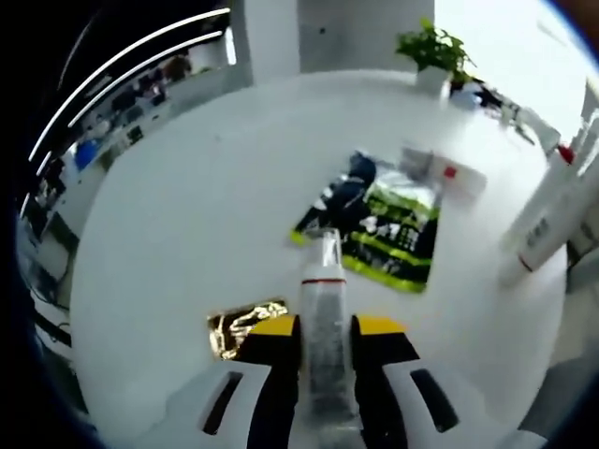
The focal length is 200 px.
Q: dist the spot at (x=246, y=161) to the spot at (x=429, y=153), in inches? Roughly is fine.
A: It comes to 9 inches.
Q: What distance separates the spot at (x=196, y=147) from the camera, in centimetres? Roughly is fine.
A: Close to 31 centimetres.
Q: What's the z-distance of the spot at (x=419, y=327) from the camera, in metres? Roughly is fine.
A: Approximately 0.11 metres.
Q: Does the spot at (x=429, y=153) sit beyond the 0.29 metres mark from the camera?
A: no
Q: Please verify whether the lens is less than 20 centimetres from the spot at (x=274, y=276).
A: yes
